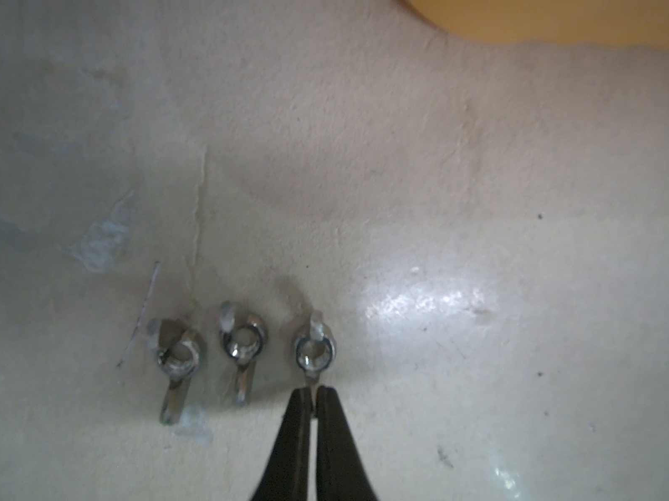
[INFO] the point at <366, 205> depth (from camera): 9 centimetres.
[INFO] spatial distance the point at <366, 205> to the point at <593, 106>: 8 centimetres.
[INFO] camera range to the point at <63, 29>: 7 centimetres.
[INFO] measured depth of the point at <4, 25>: 7 centimetres.
[INFO] depth to the point at <44, 349>: 9 centimetres.
[INFO] range to the point at <141, 31>: 7 centimetres.
[INFO] depth at the point at <448, 115>: 9 centimetres.
[INFO] the point at <593, 106> depth value: 9 centimetres.
